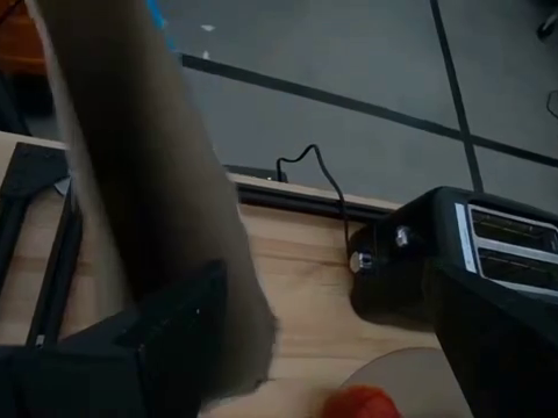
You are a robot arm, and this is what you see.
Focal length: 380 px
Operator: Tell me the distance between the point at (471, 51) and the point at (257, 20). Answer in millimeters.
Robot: About 1630 millimeters.
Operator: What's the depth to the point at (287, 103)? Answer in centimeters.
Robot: About 183.7 centimeters.
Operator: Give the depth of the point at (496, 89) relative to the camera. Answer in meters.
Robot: About 2.542 meters.
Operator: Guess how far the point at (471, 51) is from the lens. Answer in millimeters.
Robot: About 2637 millimeters.
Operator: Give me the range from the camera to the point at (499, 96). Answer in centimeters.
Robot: About 251.9 centimeters.
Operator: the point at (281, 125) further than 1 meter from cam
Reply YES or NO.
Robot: YES.
